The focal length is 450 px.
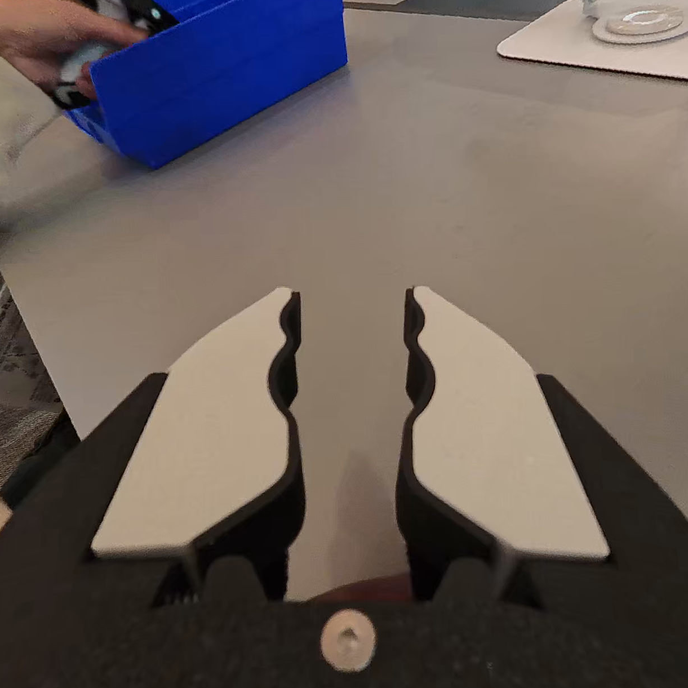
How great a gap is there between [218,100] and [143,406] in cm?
45.0

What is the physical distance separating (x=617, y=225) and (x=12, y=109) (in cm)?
47.5

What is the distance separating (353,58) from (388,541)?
0.548 meters

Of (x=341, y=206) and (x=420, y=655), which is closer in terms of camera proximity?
(x=420, y=655)

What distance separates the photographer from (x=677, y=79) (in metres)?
0.345

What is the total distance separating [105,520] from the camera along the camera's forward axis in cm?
6.7

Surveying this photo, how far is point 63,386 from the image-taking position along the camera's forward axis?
0.907 ft

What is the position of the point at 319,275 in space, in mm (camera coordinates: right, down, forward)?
(-16, -45, 292)

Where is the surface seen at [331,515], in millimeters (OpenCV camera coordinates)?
(-5, 71, 192)

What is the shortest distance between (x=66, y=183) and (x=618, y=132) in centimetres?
51.4

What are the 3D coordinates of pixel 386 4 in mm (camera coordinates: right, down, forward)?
(63, -497, 643)

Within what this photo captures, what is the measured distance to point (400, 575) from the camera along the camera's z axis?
0.172 meters

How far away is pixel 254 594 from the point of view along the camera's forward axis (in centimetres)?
5.8

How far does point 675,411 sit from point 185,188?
398 millimetres

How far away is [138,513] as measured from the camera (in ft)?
0.223

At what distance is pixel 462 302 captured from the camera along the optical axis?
250 millimetres

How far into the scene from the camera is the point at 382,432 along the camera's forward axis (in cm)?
21.1

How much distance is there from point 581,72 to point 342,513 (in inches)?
16.66

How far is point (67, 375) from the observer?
283mm
